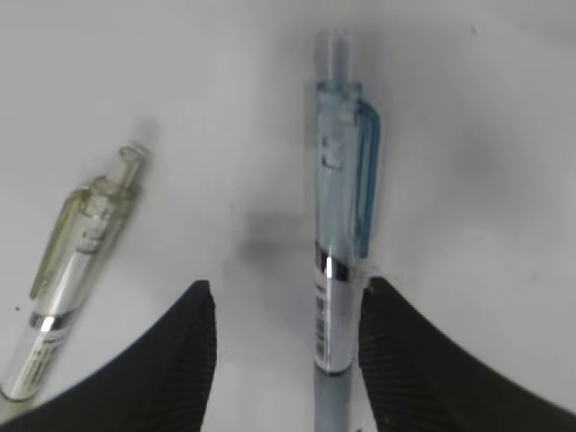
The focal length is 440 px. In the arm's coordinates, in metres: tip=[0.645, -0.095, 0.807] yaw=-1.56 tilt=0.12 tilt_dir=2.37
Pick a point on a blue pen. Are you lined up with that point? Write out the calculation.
Blue pen: at (335, 261)
Where the gripper would land: (288, 264)
Offset right in the image: about 0.013 m
Offset up in the image: about 0.009 m
Image right, in the arm's axes = (cos(yaw), sin(yaw)) = (cos(-1.56), sin(-1.56)) = (0.011, -1.000)
Image up, in the arm's axes = (-sin(yaw), cos(yaw)) = (1.000, 0.011)
Move = offset right * image right + offset up * image up = 0.013 * (0.011, -1.000) + 0.009 * (1.000, 0.011) = (0.009, -0.013) m
Target = tip + move = (0.645, -0.095) + (0.009, -0.013) = (0.654, -0.108) m
Length of the move = sqrt(0.009^2 + (-0.013)^2) = 0.016 m
Lined up (within 0.02 m)? 0.016 < 0.02, so yes
